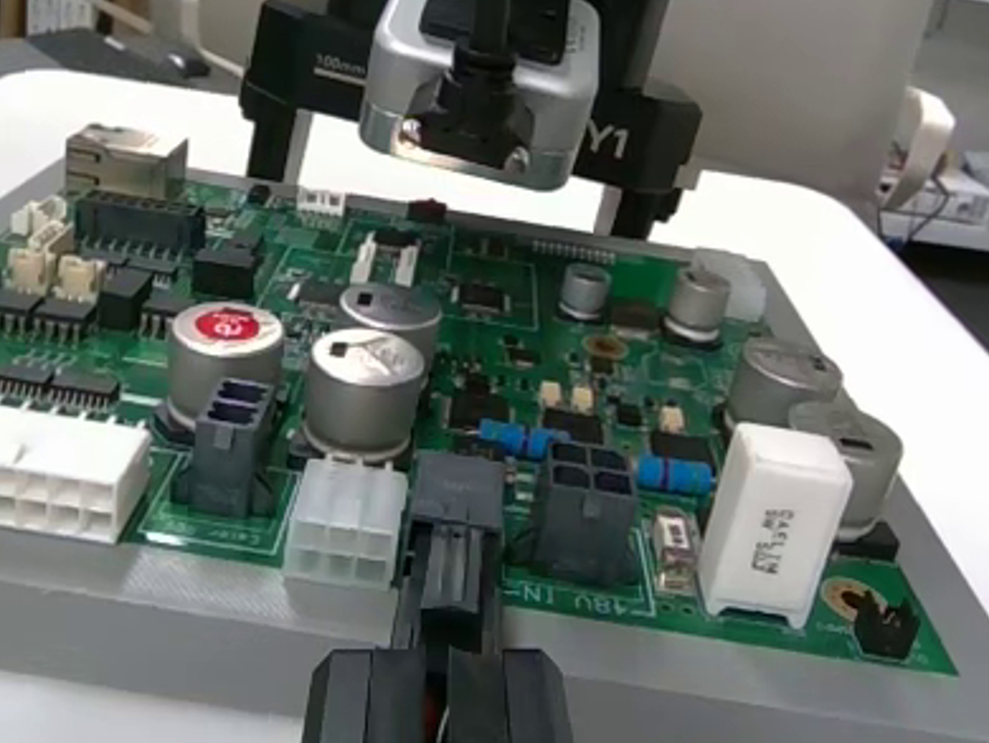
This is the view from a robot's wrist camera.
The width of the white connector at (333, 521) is 1.4 centimetres.
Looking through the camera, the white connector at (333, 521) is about 12.8 centimetres away.
